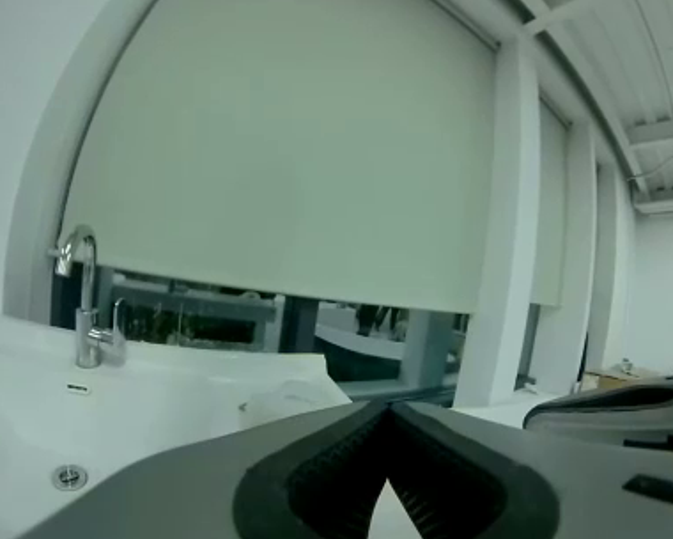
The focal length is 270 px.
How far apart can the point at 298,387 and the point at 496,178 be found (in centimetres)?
124.8

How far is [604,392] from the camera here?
4.08 inches

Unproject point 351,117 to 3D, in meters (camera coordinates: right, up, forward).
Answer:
(0.038, 0.513, 0.841)

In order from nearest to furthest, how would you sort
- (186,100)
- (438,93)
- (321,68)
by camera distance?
(186,100), (321,68), (438,93)

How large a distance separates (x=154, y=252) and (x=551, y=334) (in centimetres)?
225.7

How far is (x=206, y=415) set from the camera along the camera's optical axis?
1.343 ft

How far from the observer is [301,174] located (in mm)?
795

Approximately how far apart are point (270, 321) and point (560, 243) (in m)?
1.934

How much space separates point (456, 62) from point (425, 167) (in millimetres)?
629

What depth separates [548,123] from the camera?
1.395 m

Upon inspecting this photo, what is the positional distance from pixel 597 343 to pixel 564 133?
6.248ft

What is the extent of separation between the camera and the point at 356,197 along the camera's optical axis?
0.866m

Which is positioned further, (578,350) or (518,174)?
(578,350)

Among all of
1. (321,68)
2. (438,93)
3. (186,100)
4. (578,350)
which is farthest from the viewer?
(578,350)

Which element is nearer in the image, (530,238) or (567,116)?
(530,238)

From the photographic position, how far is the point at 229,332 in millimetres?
1314

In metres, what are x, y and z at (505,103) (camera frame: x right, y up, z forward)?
(0.839, 0.875, 1.084)

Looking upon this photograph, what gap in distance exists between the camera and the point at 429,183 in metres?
0.975

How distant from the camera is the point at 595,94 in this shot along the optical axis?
121.6cm

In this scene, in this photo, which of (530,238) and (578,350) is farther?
(578,350)

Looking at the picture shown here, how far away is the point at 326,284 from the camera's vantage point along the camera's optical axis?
84.2 cm

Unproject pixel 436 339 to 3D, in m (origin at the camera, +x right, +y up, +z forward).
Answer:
(0.557, -0.399, 1.410)

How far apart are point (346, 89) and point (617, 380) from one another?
205.1 cm
